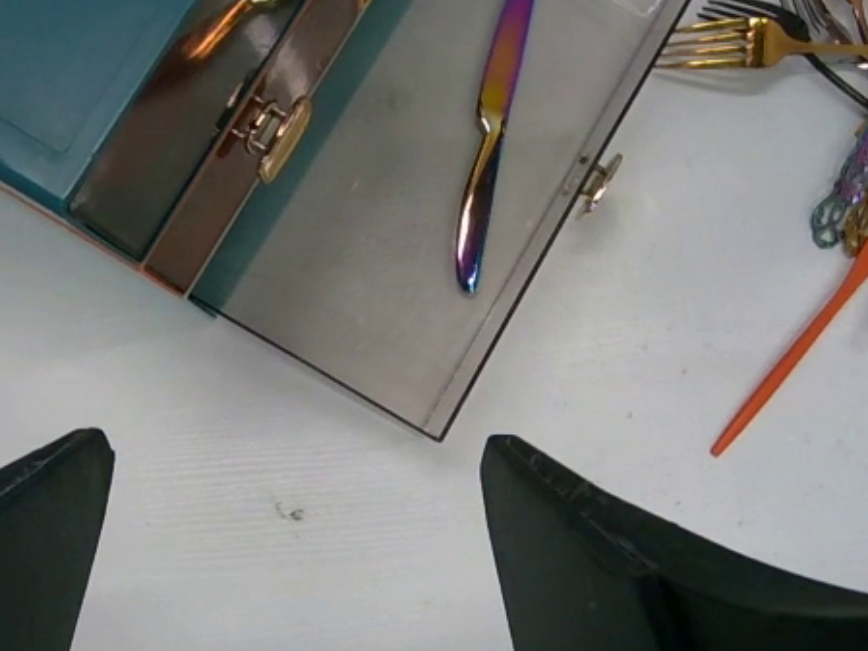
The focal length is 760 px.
How far in front of the end effector tip, along its axis, is the iridescent knife? Report lengths in centimetres. No need to be exact. Just the number.
33
What's the camera depth reading for the gold fork near (x=731, y=41)? Report lengths in centimetres. No need to be exact. Just the number.
43
The gold fork near (x=731, y=41) on the left side of the tool? Yes or no?
no
how much left or right till im lined up with the iridescent knife
Report lengths in centimetres. No need to be exact.
right: 11
